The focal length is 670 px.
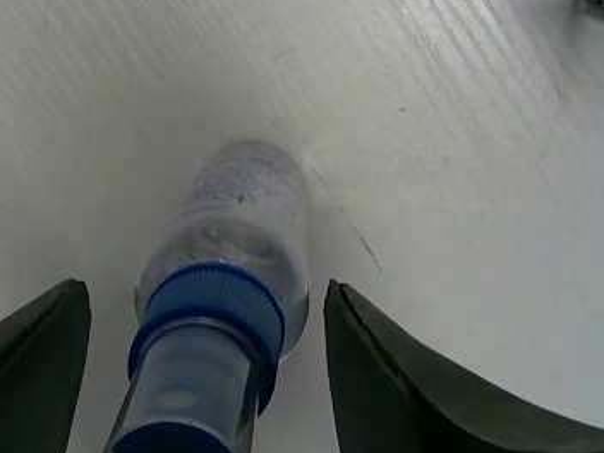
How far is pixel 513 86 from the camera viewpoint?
0.622 feet

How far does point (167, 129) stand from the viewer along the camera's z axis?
0.192 metres

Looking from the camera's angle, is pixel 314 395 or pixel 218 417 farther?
pixel 314 395

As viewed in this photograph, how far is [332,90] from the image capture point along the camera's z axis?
7.45 inches

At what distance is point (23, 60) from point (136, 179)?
0.047 m

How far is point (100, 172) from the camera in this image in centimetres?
19.5

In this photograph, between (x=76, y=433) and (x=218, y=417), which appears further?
(x=76, y=433)

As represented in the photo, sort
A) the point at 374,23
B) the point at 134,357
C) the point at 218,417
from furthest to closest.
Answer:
the point at 374,23, the point at 134,357, the point at 218,417

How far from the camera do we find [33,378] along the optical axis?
0.341 feet

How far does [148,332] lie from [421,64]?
0.122m

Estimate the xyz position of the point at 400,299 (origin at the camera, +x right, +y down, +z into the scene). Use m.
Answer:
(0.029, 0.022, 0.208)

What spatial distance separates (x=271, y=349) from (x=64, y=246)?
0.411 feet

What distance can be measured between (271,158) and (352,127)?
0.025 m

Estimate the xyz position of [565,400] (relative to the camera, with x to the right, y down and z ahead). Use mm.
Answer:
(82, 55, 219)

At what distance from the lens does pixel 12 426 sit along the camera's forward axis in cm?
9.5

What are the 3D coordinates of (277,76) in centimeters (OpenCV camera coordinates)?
(-0.7, -4.2, 18.8)

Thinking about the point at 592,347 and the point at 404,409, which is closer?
the point at 404,409

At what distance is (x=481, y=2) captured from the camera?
183 mm

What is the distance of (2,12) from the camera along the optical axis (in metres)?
0.181

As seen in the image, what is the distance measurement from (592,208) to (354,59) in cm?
8.1

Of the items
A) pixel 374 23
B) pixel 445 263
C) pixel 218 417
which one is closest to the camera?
pixel 218 417

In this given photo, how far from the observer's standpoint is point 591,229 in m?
0.202
